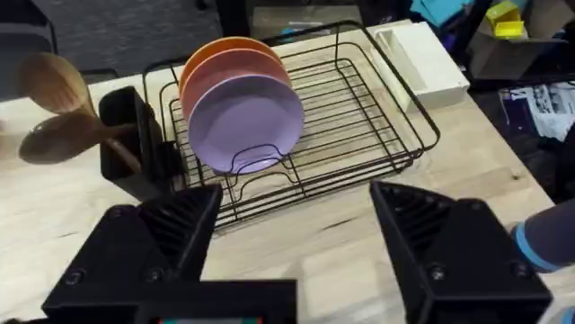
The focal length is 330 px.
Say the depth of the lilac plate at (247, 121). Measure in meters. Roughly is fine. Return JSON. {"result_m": 0.50}
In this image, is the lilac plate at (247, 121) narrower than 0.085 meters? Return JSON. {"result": false}
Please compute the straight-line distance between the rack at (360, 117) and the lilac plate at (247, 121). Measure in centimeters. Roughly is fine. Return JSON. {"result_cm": 22}
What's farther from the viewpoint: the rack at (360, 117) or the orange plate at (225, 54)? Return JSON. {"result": "rack"}
